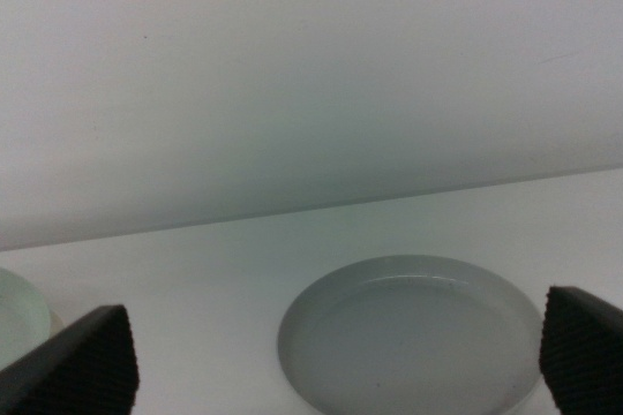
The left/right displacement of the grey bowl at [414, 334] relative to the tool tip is 2.6in to the right.
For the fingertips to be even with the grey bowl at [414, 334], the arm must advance 9.7in.
